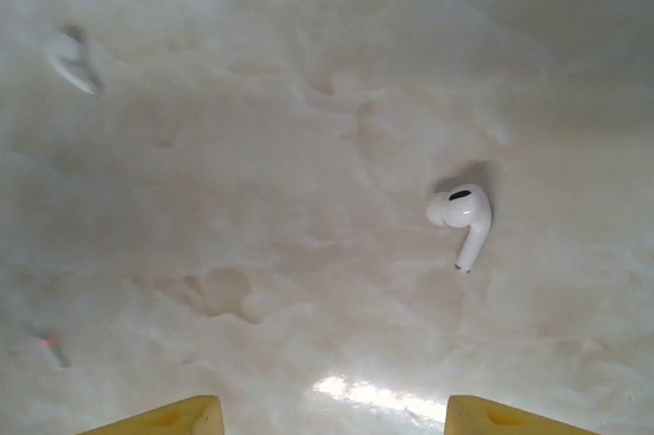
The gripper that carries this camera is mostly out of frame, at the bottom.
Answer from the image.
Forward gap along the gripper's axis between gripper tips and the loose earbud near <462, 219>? 3.3 inches
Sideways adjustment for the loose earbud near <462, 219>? right 1.8 inches
